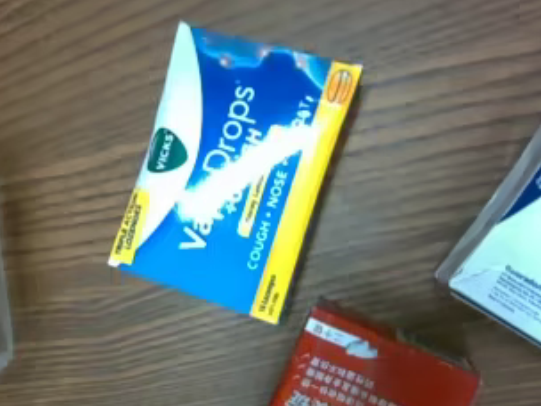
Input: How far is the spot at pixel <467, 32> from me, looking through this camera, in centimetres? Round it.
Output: 27 cm.
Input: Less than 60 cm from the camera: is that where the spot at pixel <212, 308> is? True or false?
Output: True.
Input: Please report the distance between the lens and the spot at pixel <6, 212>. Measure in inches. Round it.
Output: 12 in.
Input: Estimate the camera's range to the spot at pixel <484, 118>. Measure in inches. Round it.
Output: 11 in.
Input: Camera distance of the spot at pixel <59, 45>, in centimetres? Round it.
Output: 29 cm.
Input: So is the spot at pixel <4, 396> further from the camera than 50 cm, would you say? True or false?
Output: False.
